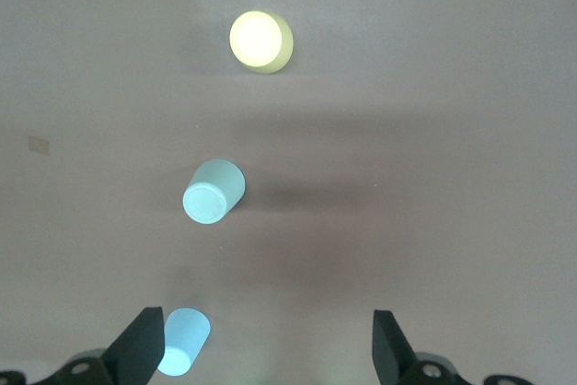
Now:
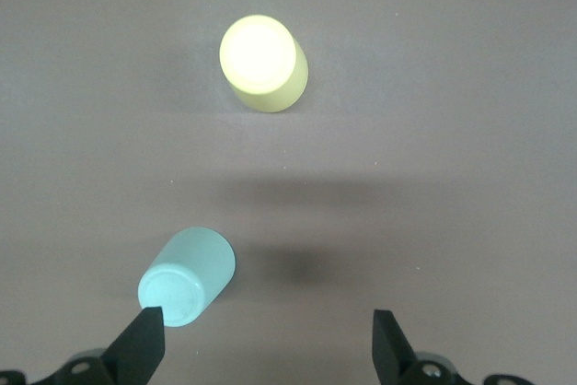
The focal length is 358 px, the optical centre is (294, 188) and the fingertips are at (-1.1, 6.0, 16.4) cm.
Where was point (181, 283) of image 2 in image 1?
[211, 195]
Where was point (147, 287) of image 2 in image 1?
[189, 199]
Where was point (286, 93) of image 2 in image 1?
[277, 62]
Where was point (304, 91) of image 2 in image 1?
[290, 57]
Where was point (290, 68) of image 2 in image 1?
[278, 48]
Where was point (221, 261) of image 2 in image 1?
[236, 181]
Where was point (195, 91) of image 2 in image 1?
[210, 59]
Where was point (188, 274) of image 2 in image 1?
[215, 189]
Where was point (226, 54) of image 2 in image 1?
[235, 39]
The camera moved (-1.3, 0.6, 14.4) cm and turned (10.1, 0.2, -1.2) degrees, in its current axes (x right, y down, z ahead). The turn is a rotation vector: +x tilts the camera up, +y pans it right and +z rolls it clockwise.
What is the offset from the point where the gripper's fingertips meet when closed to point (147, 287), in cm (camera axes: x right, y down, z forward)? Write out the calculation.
In image 1: (189, 199)
Lens distortion: small
Corrected for the turn = (189, 199) rotated by (-10.1, -0.2, 1.2) degrees = (185, 261)
Disparity in x = 185 − 147 = 38 px
Pixels from centre = 185 − 294 = -109 px
Depth = (focal length × move right − pixels from centre × move ahead) ÷ disparity = (358 × (-1.3) − (-109) × 14.4) ÷ 38 = (-465.4 − (-1569.6)) ÷ 38 = 1104.2 ÷ 38 = 29.1 cm
Right of the camera ≈ -12.1 cm
Down from the camera ≈ 8.2 cm
From the fingertips = (right, down, depth) − fingertips = (-12.1, 8.2, 29.1) − (-1.1, 6.0, 16.4) = (-11.0, 2.2, 12.7) cm
Between the fingers? no
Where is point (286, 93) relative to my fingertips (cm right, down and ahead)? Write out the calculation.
In image 1: (277, 62)
Lens distortion: small
Corrected for the turn = (277, 62) rotated by (-10.1, -0.2, 1.2) degrees = (278, 129)
Disparity in y = 129 − 93 = 36 px
Pixels from centre = 129 − 188 = -59 px
Depth = (focal length × move down − pixels from centre × move ahead) ÷ disparity = (358 × 0.6 − (-59) × 14.4) ÷ 36 = (214.8 − (-849.6)) ÷ 36 = 1064.4 ÷ 36 = 29.6 cm
Right of the camera = (x − centre x) × depth ÷ focal length = (286 − 294) × 29.6 ÷ 358 = -0.7 cm
Down from the camera = (y − centre y) × depth ÷ focal length = (93 − 188) × 29.6 ÷ 358 = -7.9 cm
From the fingertips = (right, down, depth) − fingertips = (-0.7, -7.9, 29.6) − (-1.1, 6.0, 16.4) = (0.4, -13.9, 13.2) cm
Between the fingers? no
